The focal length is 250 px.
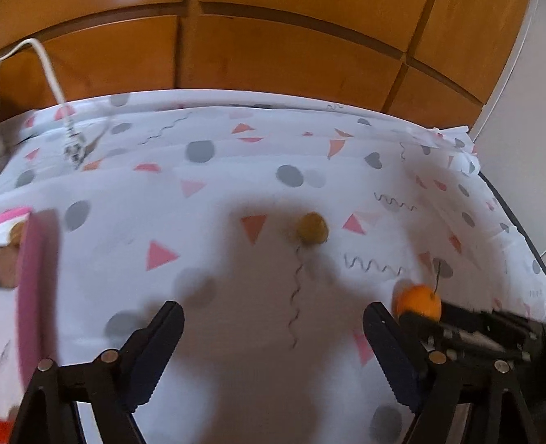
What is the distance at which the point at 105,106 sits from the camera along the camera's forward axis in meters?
0.27

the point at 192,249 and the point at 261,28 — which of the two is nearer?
the point at 192,249

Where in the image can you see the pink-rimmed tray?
[35, 275]

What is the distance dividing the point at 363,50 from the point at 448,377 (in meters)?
0.46

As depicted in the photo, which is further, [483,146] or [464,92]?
[483,146]

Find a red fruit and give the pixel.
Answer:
(0,434)

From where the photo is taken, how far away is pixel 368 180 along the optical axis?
12.28 inches

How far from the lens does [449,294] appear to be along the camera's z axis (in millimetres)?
217

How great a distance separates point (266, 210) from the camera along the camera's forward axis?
236 millimetres

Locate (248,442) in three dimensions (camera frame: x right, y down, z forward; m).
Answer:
(-0.014, 0.127, 0.104)

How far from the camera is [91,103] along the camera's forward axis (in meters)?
0.26

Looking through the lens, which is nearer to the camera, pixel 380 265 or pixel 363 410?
pixel 363 410

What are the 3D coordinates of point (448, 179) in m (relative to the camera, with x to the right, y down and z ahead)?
(0.336, -0.085, 0.397)

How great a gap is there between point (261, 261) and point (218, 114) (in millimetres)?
226

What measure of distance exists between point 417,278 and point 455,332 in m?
0.10

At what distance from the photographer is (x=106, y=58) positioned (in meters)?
0.24

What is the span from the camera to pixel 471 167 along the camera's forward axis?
46.2 centimetres

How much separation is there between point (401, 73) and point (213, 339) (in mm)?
524

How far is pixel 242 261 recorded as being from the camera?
0.632 ft
